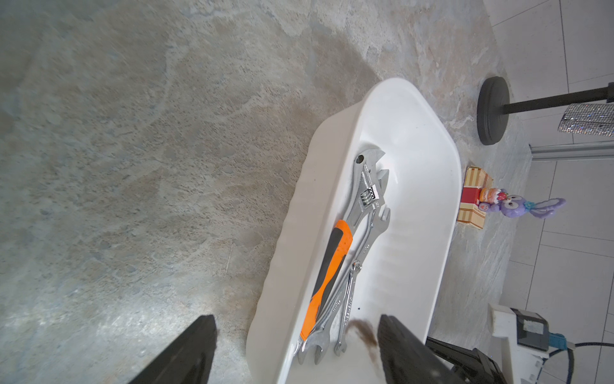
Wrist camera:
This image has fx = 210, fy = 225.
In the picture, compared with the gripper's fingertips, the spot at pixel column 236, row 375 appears lower.
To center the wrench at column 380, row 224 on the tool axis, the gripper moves 3.5 in to the right and 1.6 in down.
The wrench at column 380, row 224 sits 6.5 in from the gripper's fingertips.
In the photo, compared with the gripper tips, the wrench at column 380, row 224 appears higher.
